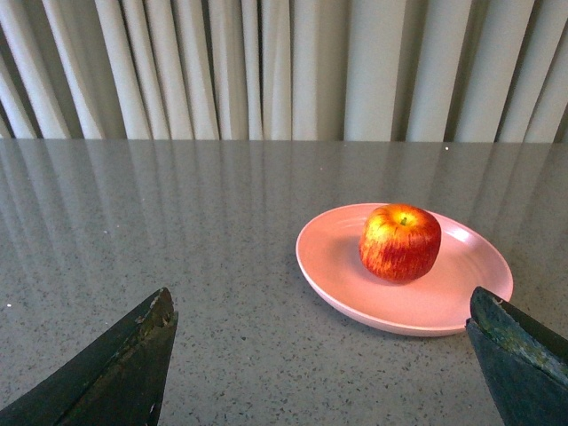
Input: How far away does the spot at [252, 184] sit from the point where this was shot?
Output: 54.8 centimetres
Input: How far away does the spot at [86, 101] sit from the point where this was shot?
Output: 70.0 centimetres
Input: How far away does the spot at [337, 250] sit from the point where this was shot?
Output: 37.5 centimetres
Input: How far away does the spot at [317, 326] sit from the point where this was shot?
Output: 28.8 centimetres
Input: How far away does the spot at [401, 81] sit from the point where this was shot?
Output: 68.5 centimetres
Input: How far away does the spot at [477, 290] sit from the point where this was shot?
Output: 9.6 centimetres
